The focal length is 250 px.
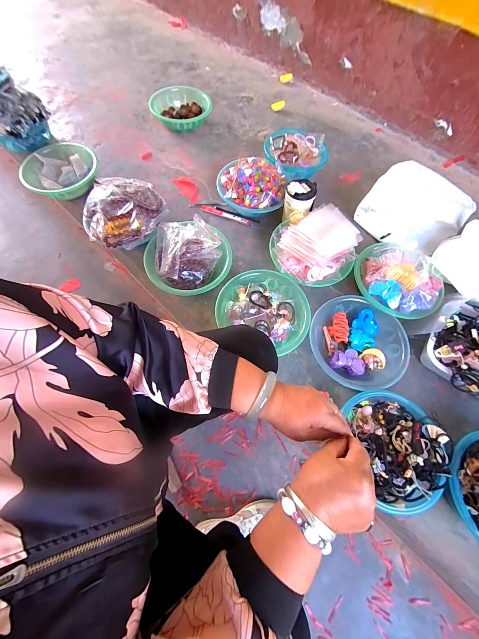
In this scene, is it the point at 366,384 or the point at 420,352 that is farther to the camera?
the point at 420,352

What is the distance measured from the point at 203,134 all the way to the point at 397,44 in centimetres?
76.2

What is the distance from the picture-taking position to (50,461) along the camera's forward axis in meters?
0.187

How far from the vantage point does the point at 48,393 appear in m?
0.208

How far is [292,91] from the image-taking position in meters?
1.171

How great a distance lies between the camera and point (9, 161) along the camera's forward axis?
127.0 cm

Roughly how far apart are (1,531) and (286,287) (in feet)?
2.087

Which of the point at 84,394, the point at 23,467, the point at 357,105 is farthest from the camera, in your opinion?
the point at 357,105

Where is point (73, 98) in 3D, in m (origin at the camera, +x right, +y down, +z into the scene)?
(-0.792, -1.054, 1.182)

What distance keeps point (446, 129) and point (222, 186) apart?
927mm

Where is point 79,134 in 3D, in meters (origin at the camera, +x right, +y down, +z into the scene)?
(-0.696, -0.806, 1.080)

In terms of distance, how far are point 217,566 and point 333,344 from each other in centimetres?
53.2

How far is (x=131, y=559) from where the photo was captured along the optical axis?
0.652ft

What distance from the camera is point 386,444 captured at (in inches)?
20.23

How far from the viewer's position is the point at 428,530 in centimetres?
52.9

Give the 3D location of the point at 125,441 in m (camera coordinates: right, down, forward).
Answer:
(-0.114, 0.122, 0.249)

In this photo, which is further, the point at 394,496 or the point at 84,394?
the point at 394,496

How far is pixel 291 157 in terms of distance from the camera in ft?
2.753

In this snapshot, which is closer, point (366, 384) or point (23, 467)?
point (23, 467)

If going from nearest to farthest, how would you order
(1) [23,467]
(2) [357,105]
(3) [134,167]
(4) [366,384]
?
(1) [23,467], (4) [366,384], (3) [134,167], (2) [357,105]

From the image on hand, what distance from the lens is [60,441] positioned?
199mm

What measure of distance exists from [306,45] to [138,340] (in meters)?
1.468

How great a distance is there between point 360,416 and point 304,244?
42.3 centimetres
